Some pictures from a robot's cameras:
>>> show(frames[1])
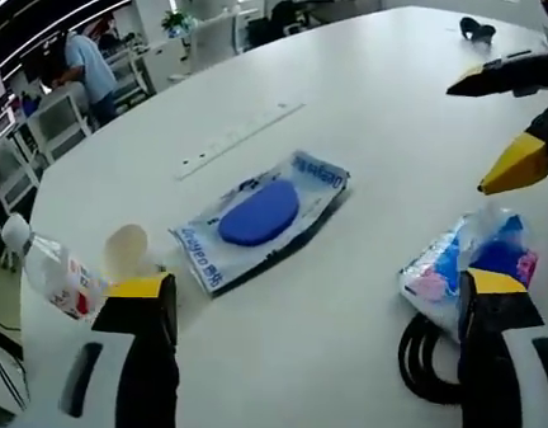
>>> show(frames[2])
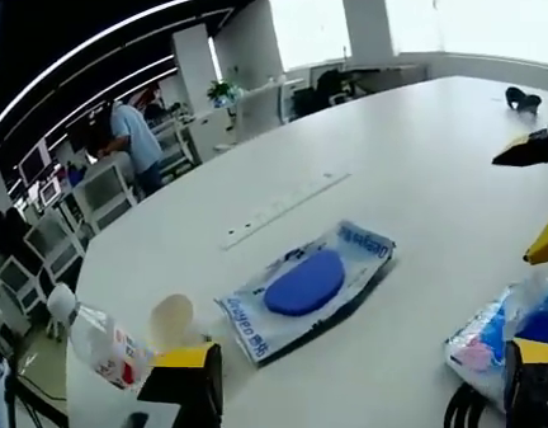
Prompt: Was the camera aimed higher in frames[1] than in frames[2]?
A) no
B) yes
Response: A) no

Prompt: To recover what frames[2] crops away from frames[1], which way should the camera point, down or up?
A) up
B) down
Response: B) down

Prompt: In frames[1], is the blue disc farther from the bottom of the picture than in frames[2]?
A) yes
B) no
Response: A) yes

